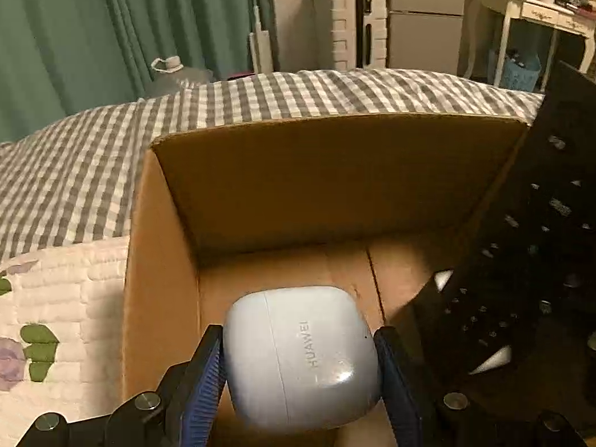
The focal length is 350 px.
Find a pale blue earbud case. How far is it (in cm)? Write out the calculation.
Pixel: (302, 357)
Endpoints: (224, 368), (377, 350)
Apparent size = √((377 - 224)² + (368 - 350)²) = 154 px
Actual size ≈ 4.6 cm
Distance = focal length · actual size / apparent size = 350 · 4.6 / 154 = 10.5 cm
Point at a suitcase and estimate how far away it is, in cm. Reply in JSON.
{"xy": [354, 26], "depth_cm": 136.8}
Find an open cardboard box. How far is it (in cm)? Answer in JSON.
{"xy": [165, 220], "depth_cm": 16.1}
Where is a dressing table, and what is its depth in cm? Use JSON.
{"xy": [536, 3], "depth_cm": 115.7}
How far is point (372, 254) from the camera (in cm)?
24.3
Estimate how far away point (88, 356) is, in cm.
19.6
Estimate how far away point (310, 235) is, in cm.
23.3
